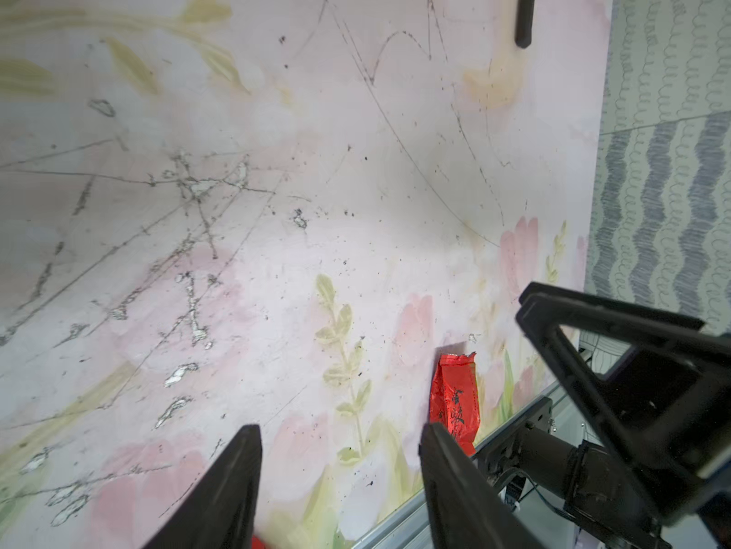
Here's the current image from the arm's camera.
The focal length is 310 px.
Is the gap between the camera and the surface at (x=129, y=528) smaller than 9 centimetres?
no
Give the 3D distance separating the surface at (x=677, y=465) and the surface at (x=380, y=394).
The distance is about 19 centimetres.
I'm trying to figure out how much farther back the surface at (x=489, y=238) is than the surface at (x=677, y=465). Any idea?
Around 24 centimetres deeper.
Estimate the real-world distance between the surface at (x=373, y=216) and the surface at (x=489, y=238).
Roughly 18 centimetres.
